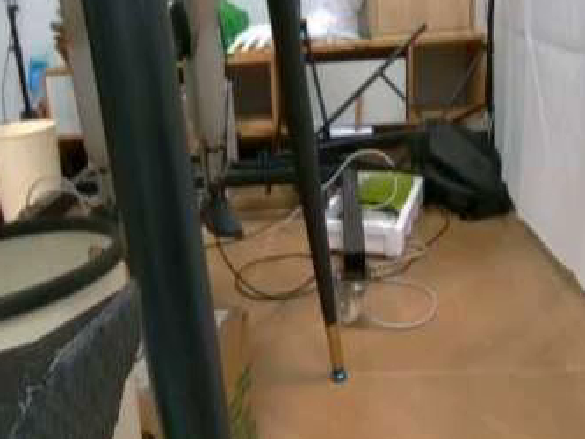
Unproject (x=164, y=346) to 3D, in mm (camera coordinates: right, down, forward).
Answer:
(-80, 60, 356)

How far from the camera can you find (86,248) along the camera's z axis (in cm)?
57.8

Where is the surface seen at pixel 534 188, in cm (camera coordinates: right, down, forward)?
(67.4, -6.4, 155.1)

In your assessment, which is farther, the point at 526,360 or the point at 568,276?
the point at 568,276

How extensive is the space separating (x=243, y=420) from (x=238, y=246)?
94.3 cm

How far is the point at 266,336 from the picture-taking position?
4.420 ft

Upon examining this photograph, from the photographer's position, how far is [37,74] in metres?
2.685

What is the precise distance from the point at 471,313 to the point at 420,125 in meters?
0.832

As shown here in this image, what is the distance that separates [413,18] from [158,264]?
2.094 metres

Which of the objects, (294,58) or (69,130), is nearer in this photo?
(294,58)

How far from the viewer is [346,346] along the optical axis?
126.7cm

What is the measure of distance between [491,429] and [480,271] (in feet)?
1.968

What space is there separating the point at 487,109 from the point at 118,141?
6.813 ft

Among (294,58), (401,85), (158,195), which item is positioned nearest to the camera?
(158,195)

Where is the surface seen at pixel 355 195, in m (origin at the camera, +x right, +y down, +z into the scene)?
(0.185, -0.050, 1.634)

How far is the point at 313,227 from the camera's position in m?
1.050

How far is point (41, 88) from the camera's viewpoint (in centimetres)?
266.5

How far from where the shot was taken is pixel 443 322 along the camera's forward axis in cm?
131.4

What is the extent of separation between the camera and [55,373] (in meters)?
0.084

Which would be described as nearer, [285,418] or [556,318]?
[285,418]

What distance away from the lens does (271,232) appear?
1940 mm

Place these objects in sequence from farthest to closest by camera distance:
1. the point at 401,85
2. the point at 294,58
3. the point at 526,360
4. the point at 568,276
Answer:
the point at 401,85 > the point at 568,276 > the point at 526,360 > the point at 294,58

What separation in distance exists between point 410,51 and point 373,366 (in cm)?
135.5
